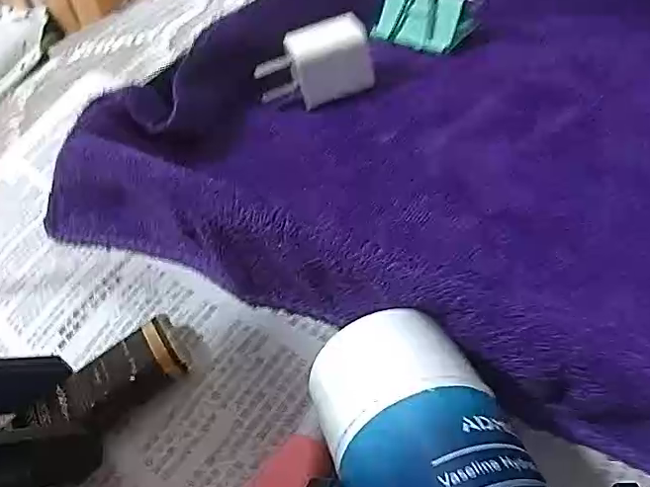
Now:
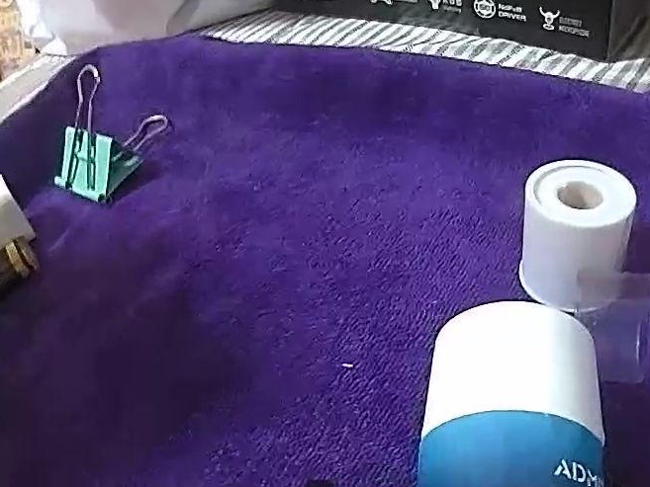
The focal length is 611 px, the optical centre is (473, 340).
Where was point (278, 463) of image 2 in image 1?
out of view
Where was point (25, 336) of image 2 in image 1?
[401, 151]
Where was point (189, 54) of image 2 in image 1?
out of view
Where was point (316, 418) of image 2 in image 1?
out of view
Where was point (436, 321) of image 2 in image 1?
out of view
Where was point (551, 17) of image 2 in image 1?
out of view
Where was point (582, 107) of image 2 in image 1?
out of view
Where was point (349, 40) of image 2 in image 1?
out of view
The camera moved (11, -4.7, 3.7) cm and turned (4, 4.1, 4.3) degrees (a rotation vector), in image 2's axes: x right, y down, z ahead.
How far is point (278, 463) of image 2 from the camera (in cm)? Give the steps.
Same point in image 1: out of view, so can't triangulate
Depth ~ 13.9 cm
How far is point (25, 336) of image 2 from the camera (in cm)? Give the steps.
Same point in image 1: (401, 151)
Lens distortion: too large to triangulate
Depth ~ 16.8 cm
